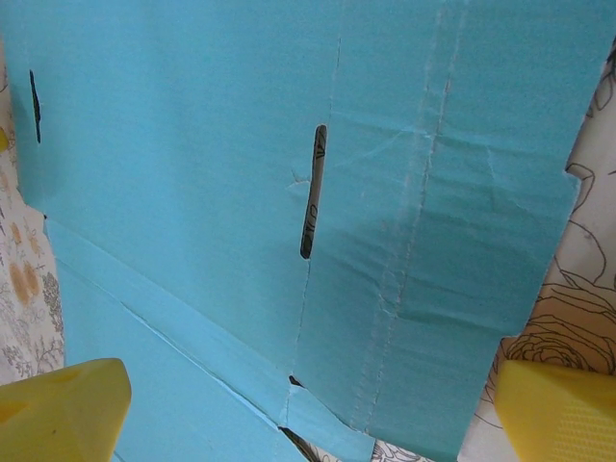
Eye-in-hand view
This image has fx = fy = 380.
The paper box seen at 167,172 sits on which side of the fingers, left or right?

left

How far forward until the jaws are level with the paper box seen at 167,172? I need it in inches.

3.3

